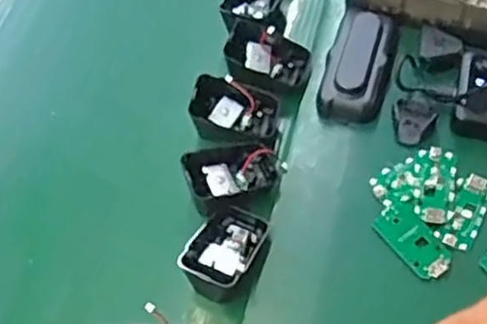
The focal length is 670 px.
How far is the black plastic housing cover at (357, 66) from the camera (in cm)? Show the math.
Opposite edges: (372, 12), (343, 124)
Actual span ≈ 9.7 cm
Span in the image = √((372 − 343)² + (124 − 12)²) = 116 px
Distance = focal length × actual span / span in the image = 670 × 9.7 / 116 = 56.0 cm
